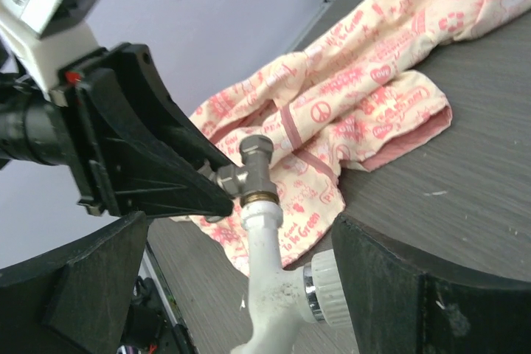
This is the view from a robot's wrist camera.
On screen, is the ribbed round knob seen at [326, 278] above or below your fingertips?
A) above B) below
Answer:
B)
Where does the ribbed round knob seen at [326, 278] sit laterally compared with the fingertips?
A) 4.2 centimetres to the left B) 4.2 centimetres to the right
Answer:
B)
